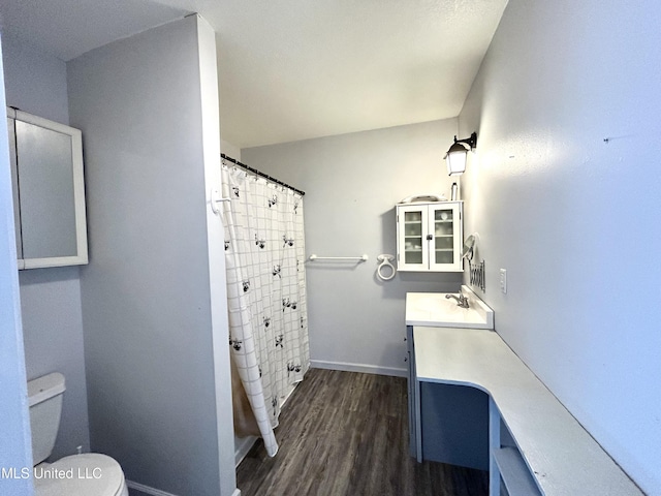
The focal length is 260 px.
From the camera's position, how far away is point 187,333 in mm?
1301

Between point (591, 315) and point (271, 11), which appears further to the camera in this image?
point (271, 11)

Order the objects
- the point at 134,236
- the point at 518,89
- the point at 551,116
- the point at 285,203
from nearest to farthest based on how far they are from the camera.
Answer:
the point at 551,116
the point at 518,89
the point at 134,236
the point at 285,203

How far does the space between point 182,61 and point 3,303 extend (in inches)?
53.2

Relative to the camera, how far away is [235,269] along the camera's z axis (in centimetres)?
151

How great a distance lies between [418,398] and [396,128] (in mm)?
2365

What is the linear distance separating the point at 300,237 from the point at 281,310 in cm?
83

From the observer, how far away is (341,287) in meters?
2.79

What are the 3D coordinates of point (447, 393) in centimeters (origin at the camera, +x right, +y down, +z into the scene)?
(72, 89, 156)

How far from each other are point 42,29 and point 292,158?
1908mm

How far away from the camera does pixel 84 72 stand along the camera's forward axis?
1.46 m

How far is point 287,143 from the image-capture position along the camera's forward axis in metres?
2.90

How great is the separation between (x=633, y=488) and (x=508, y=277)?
0.84m

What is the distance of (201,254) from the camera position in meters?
1.26

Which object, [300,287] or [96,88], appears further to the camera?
[300,287]

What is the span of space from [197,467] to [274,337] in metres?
0.94

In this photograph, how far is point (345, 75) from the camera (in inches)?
68.8

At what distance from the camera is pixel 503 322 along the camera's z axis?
1.36 m

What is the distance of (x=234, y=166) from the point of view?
181cm

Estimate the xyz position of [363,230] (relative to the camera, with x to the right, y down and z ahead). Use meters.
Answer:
(0.35, -0.18, 2.71)

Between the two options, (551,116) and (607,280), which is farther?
(551,116)

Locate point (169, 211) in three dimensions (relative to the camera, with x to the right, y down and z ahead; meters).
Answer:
(-0.82, -0.19, 1.30)

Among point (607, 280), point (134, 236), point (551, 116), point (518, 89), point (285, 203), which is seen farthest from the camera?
point (285, 203)
